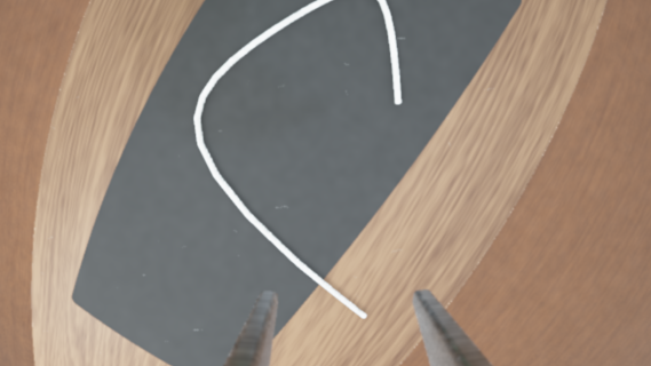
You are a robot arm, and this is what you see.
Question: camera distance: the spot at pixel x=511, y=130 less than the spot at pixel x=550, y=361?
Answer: Yes

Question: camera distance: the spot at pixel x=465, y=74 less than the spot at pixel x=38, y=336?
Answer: Yes

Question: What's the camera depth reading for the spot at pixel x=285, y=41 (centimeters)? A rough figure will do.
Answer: 30cm

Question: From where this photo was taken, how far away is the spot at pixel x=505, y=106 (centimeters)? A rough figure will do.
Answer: 32cm

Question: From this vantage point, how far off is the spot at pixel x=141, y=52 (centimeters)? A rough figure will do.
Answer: 29cm

